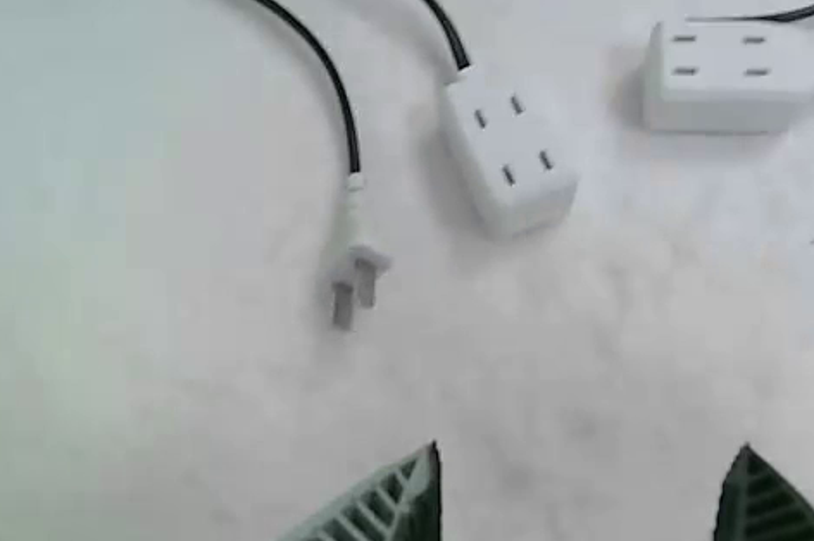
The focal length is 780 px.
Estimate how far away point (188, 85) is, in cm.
26.9
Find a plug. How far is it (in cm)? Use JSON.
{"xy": [716, 78], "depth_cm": 23.7}
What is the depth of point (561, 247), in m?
0.243
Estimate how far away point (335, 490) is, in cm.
22.1
